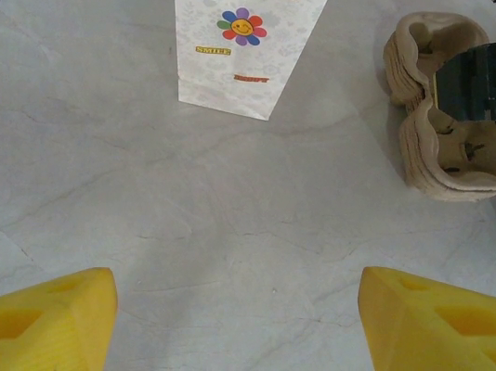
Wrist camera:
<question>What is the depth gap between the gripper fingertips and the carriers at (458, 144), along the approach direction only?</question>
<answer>I'd say 305 millimeters.</answer>
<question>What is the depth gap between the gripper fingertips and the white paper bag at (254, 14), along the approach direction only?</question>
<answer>I'd say 232 millimeters.</answer>
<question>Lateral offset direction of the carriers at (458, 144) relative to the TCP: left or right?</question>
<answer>That's right.</answer>
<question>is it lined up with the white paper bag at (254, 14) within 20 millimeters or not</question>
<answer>no</answer>
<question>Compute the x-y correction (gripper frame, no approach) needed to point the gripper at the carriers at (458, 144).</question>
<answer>Move the gripper 256 millimeters to the right and 103 millimeters down.</answer>
